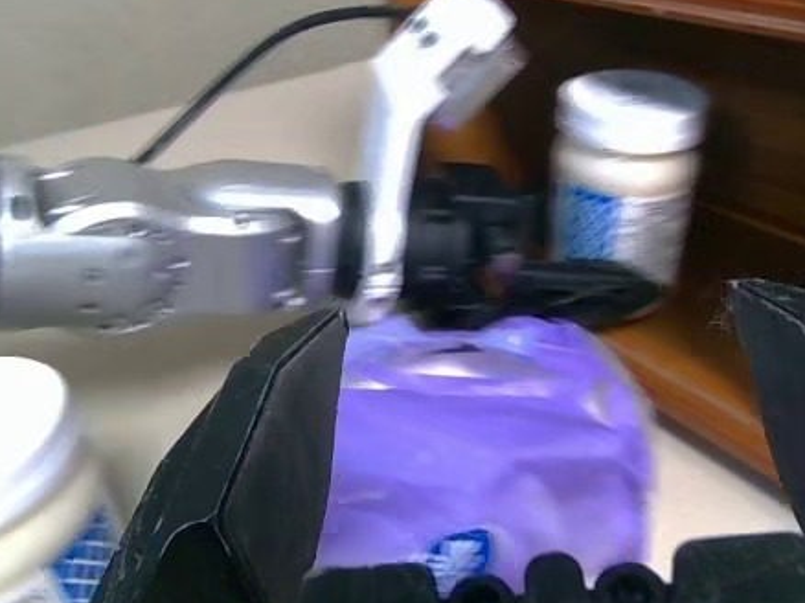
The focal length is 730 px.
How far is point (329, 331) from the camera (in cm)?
10.7
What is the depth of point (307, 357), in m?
0.095
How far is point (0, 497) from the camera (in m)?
0.156
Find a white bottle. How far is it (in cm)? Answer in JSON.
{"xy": [629, 122], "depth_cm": 23.5}
